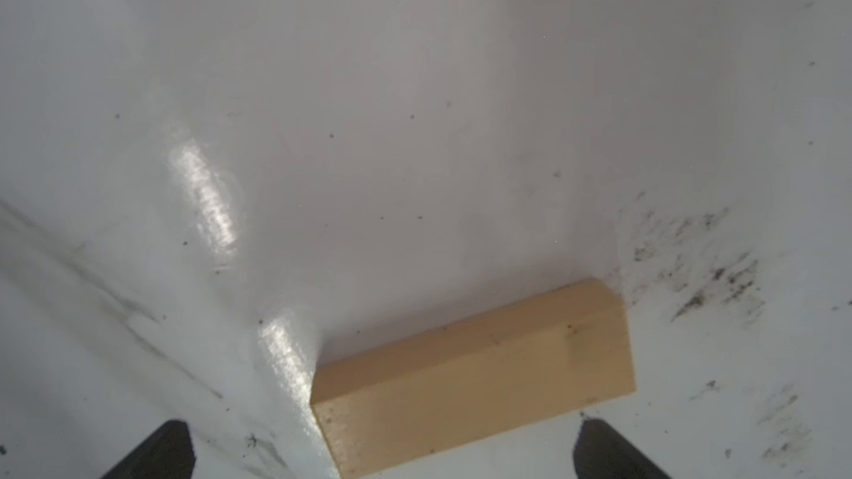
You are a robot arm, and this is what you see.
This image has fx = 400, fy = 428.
1. Fingertips to the plain beige block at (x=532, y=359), what's the distance? Round it.
4 centimetres
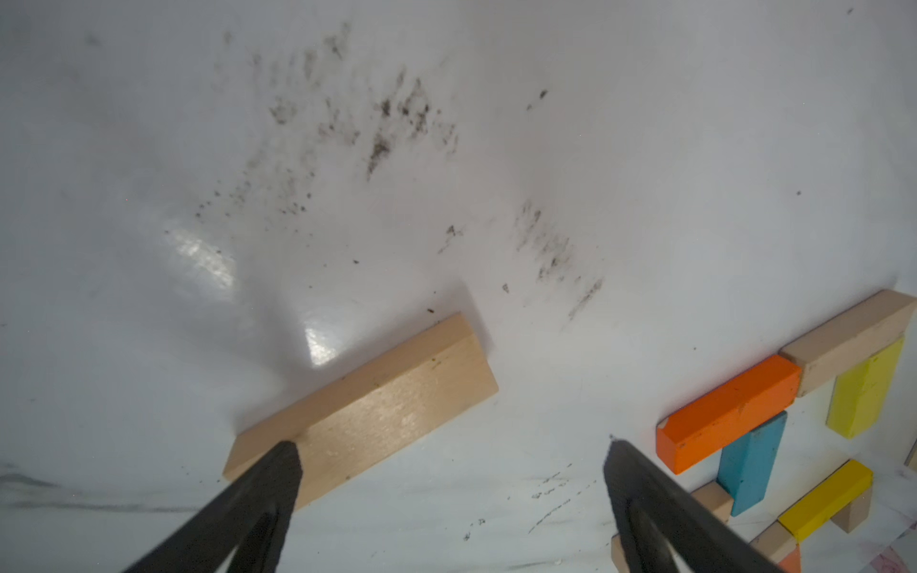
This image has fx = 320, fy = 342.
2. Fingertips to the teal block at (x=746, y=460), what's the distance? Round it.
22 centimetres
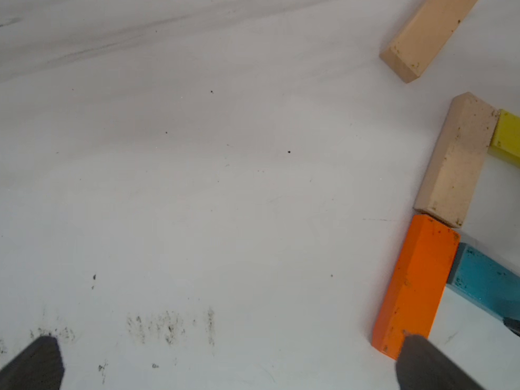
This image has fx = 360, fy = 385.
3. Fingertips to the beige block at (x=444, y=197), what's the distance? Round it.
20 centimetres
